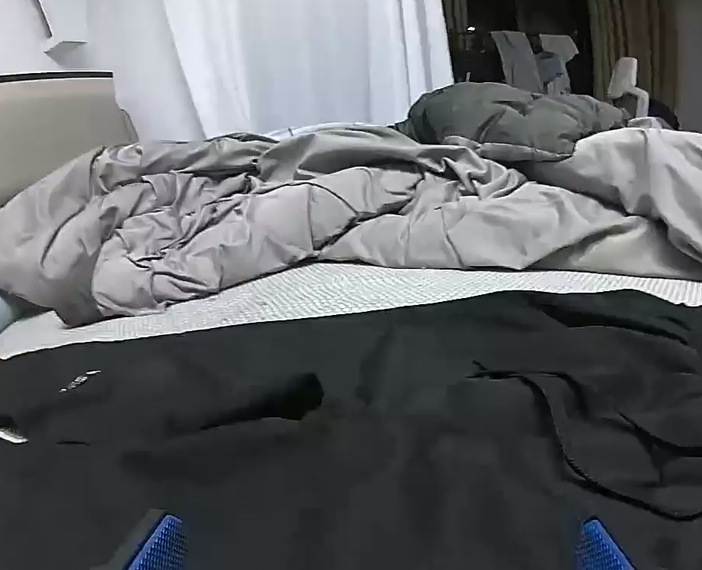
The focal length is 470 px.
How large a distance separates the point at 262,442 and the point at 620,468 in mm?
194

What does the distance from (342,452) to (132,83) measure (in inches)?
83.91

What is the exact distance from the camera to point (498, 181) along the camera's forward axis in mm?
716

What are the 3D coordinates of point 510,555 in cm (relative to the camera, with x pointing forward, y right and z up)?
(15.9, 6.4, -10.5)

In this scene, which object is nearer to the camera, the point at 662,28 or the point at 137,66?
the point at 137,66

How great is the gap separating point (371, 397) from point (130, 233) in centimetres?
67.7

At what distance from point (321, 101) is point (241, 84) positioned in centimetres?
33.7

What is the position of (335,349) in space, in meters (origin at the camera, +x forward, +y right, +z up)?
(0.429, -0.014, -0.058)

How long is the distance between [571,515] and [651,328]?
0.228 metres

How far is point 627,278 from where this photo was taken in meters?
0.563

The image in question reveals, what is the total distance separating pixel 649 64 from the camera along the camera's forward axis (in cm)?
321.6

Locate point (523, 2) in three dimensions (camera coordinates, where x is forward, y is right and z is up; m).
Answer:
(3.355, 1.376, 2.498)

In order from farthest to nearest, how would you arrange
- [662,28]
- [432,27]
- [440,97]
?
1. [662,28]
2. [432,27]
3. [440,97]

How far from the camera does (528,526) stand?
0.562 ft

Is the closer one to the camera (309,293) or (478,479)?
(478,479)

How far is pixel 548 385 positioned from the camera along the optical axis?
283mm

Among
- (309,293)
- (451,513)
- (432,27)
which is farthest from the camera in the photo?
(432,27)

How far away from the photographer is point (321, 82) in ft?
6.027

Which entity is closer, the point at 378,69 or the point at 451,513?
the point at 451,513

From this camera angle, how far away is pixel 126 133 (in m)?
1.824

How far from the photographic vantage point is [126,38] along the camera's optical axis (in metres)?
1.725

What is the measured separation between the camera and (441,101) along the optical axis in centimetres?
91.4

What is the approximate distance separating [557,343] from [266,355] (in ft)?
0.852
